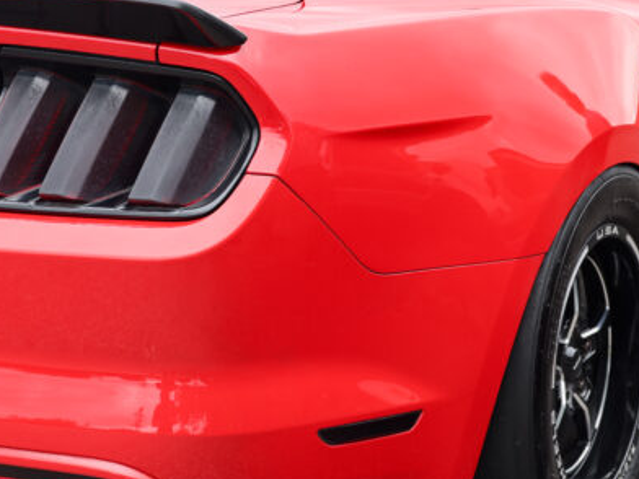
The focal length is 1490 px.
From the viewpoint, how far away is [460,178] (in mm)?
2253

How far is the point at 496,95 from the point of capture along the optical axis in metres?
2.34

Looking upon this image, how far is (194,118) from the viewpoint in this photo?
79.7 inches

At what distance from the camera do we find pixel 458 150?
2.26m

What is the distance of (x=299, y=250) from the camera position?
2.04 metres

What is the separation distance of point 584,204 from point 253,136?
720 mm

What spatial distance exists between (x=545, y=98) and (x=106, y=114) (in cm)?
77

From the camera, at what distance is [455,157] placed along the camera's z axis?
2249 millimetres

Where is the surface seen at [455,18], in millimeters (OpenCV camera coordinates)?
(214, -348, 2362)

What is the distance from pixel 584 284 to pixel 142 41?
42.1 inches

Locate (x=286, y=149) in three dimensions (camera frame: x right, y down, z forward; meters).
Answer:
(-0.05, -0.12, 2.01)

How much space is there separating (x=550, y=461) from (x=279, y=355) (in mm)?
651

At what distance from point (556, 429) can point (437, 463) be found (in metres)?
0.42

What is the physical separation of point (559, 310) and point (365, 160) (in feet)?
1.72

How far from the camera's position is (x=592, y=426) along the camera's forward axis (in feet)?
9.30

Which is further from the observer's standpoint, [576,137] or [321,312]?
[576,137]

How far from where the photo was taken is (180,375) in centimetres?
200

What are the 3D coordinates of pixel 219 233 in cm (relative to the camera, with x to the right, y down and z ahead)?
(-13, -1, 197)

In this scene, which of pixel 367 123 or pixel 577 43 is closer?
pixel 367 123

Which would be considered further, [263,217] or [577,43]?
[577,43]

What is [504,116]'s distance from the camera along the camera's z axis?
234 cm
